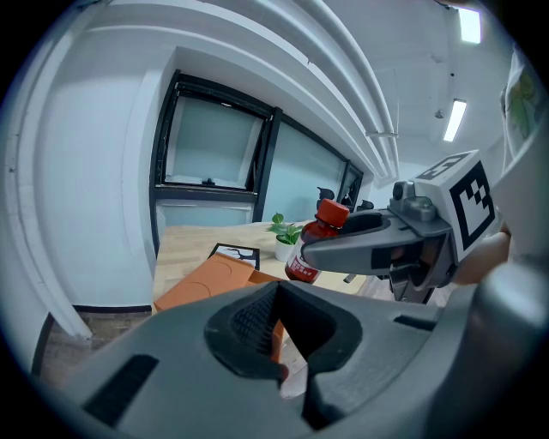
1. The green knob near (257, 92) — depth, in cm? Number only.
no green knob visible
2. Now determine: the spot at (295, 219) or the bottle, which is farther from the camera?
spot at (295, 219)
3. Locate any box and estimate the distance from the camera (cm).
(211, 279), 29.9 cm
